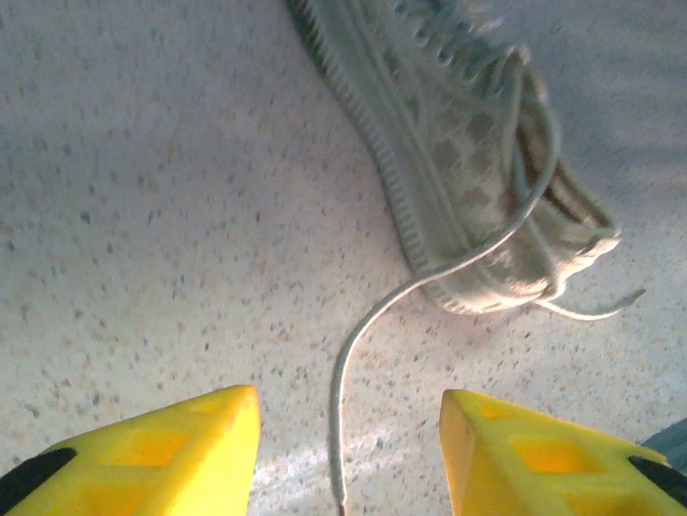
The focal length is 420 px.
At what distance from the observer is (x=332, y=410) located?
8.21 inches

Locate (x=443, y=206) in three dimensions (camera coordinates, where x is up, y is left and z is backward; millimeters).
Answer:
(24, -49, -203)

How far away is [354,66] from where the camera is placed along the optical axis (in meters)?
0.20

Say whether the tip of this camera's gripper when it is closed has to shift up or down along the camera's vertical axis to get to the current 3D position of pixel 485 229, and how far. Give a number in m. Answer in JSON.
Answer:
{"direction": "up", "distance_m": 0.047}

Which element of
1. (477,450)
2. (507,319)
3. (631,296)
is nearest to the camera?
(477,450)

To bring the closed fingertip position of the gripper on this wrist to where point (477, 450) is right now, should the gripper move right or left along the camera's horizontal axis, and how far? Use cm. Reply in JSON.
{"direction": "right", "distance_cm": 2.1}

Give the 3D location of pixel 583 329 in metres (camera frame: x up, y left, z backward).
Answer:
(-0.052, -0.172, -0.297)

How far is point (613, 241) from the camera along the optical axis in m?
0.18

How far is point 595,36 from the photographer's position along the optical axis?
1.147ft

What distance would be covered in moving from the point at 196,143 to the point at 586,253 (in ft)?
0.61

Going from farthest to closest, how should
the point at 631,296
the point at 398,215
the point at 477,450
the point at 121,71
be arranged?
the point at 631,296 > the point at 398,215 > the point at 121,71 > the point at 477,450

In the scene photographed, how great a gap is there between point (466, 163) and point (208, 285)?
131 millimetres

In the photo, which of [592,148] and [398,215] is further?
[592,148]

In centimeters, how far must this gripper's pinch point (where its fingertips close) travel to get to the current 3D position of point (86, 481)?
5.1

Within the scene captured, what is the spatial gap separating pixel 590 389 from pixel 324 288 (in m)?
0.21

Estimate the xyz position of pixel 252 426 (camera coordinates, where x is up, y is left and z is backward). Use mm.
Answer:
(-36, 19, -89)

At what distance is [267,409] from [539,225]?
6.01 inches

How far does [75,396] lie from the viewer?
164 millimetres

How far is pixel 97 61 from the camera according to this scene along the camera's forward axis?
18.3cm

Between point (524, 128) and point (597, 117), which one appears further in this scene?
point (597, 117)

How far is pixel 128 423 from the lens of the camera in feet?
0.24

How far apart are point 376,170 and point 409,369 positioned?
113 mm

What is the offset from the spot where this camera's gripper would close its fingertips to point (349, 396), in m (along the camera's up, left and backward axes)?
(-0.037, -0.002, -0.121)

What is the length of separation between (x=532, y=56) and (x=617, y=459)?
12.76 inches

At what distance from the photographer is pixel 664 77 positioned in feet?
1.28

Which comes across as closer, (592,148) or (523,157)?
(523,157)

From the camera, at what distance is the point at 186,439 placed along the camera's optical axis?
7.0 centimetres
